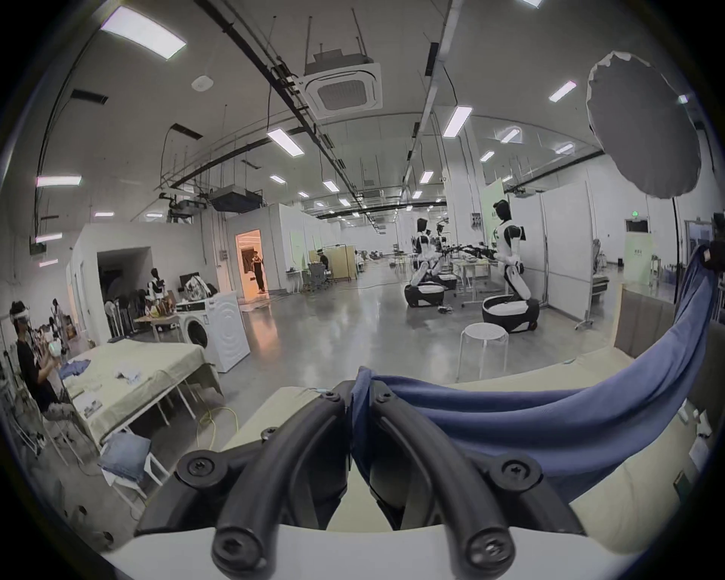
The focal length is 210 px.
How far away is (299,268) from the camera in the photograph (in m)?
7.638

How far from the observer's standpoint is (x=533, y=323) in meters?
2.042

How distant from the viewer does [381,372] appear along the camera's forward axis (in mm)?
1922

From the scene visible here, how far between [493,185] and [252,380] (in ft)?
14.941

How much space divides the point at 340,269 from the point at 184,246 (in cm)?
571.6

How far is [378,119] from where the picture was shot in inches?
207.90

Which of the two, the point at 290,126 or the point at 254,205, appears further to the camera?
the point at 254,205

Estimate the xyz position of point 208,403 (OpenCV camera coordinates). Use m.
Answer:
(-1.394, 1.018, 1.438)

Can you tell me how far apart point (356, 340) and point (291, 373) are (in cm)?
101.8

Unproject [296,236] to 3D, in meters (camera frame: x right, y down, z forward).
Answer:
(-2.475, -2.037, 7.623)

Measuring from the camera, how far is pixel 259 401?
1542 mm

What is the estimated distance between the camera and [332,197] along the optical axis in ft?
26.466

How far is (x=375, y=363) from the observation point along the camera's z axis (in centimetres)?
210.7

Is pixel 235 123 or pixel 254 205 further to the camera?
pixel 254 205

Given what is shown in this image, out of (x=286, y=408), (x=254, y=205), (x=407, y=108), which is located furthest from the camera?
(x=254, y=205)

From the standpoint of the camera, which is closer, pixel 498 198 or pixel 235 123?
pixel 498 198

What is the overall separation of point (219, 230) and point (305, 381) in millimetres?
7196

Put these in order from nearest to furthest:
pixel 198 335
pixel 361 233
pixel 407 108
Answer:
pixel 198 335, pixel 407 108, pixel 361 233

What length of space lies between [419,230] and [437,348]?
231.7 centimetres

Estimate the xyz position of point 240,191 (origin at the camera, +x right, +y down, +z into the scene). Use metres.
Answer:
(-3.698, -3.015, 5.359)

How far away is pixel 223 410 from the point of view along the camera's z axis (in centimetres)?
138.3

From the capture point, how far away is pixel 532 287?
3027 mm

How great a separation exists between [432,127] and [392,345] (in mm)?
6629
